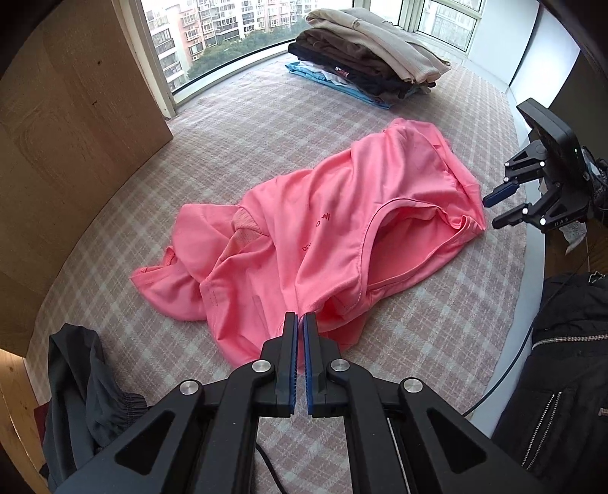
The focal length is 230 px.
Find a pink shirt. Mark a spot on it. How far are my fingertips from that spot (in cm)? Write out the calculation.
Where the fingertips would meet: at (300, 316), depth ≈ 13.1 cm
Pink shirt: at (342, 227), depth ≈ 18.3 cm
Ahead = object depth - fingertip depth = 18.3 - 13.1 = 5.2 cm
Right of the fingertips ≈ 3.3 cm
Down from the fingertips ≈ -5.7 cm
Distance = sqrt(ahead^2 + right^2 + down^2) = sqrt(5.2^2 + 3.3^2 + (-5.7)^2) = 8.4 cm
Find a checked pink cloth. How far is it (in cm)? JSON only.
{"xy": [236, 125], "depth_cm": 31.9}
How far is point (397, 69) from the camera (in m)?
0.280
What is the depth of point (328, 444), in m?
0.163
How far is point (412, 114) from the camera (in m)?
0.351
